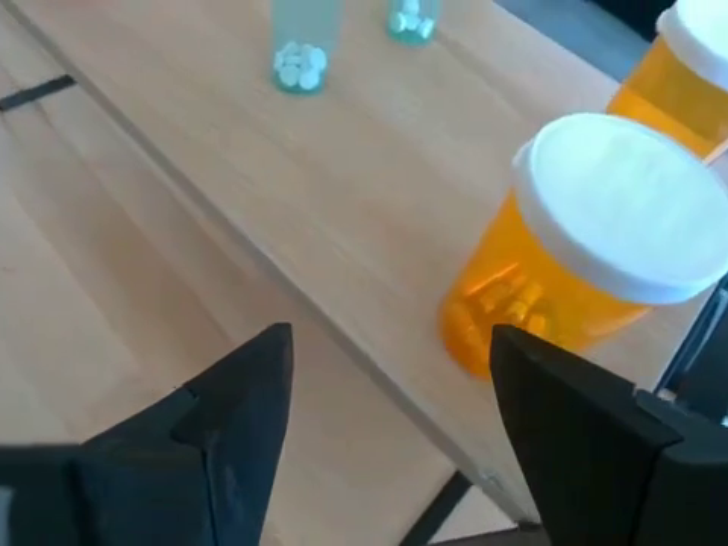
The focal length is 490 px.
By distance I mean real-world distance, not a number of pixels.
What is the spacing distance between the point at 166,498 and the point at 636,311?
0.341 feet

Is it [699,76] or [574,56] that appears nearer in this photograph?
[699,76]

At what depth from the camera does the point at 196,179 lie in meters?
0.17

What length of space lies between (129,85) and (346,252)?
0.11m

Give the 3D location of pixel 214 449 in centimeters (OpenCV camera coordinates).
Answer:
(-1.9, 2.2, 6.1)

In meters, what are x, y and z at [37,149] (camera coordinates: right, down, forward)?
(-0.233, -0.088, 0.333)

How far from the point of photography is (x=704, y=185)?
0.373ft

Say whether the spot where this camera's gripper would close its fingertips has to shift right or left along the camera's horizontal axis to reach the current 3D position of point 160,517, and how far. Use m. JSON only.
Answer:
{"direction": "left", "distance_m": 0.026}

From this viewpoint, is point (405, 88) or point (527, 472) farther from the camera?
point (405, 88)

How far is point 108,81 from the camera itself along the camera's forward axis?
0.600 feet

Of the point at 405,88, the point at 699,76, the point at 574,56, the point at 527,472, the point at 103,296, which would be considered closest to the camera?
the point at 527,472

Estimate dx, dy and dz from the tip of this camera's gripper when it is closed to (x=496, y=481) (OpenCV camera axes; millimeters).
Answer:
(30, 39, 25)

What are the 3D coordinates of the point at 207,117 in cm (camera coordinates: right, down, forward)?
(-6.0, -5.9, 18.3)

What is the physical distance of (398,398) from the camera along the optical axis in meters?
0.15

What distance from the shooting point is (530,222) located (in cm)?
10.7

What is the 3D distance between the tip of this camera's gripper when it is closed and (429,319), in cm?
5.0

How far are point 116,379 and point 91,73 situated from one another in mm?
160

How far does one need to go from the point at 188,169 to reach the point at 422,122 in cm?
9.8

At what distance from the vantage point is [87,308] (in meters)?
0.28

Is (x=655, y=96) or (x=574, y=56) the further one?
(x=574, y=56)

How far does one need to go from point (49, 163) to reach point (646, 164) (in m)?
0.36

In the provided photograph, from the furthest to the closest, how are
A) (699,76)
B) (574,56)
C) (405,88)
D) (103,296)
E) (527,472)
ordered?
(103,296), (574,56), (405,88), (699,76), (527,472)

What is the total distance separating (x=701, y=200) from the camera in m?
0.11

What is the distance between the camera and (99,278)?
0.29 meters

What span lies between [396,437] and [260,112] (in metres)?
0.19

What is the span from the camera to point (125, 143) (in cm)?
35.1

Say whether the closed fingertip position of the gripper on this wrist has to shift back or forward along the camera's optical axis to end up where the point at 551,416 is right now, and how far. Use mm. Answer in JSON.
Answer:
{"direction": "back", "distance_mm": 28}
